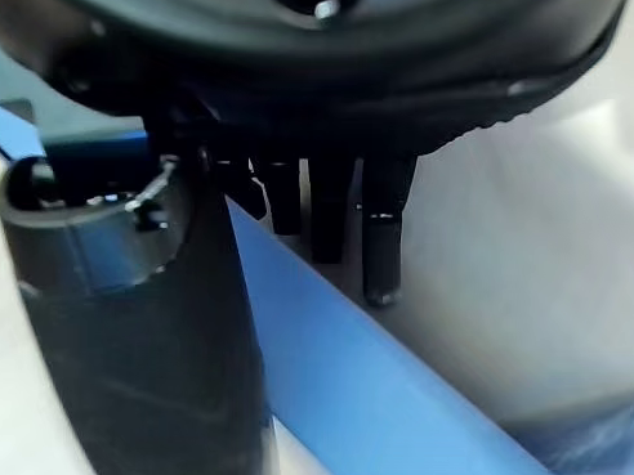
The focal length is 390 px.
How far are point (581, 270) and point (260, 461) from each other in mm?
112

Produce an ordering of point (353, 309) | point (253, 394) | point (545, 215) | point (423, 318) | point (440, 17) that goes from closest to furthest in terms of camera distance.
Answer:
1. point (440, 17)
2. point (253, 394)
3. point (353, 309)
4. point (545, 215)
5. point (423, 318)

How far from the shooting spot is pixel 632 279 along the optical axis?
0.121 metres

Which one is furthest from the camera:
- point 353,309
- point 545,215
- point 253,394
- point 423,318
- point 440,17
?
point 423,318

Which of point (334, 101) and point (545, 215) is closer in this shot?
point (334, 101)

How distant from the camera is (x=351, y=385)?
0.103 meters

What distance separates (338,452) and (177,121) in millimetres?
90

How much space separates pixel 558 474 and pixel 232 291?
0.152 metres

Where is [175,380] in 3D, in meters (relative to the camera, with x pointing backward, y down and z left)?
(-0.061, 0.023, 0.023)

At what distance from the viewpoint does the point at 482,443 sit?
10.5cm

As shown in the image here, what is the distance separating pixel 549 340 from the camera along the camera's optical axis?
5.50 inches

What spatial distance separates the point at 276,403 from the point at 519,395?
0.105 meters

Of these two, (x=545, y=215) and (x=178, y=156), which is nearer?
(x=178, y=156)

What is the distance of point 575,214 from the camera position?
123 mm

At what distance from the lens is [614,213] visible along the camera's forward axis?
0.118m

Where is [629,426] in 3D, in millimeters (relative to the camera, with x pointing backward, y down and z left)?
(-133, 64, -105)

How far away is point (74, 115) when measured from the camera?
0.176ft

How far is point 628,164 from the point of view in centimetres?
11.3

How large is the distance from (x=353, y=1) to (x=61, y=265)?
0.049 meters

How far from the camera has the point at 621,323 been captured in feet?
0.414

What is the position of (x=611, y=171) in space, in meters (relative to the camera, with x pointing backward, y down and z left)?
(-0.115, -0.018, -0.082)

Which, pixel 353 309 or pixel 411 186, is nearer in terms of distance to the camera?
pixel 353 309

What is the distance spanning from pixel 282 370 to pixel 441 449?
0.048m
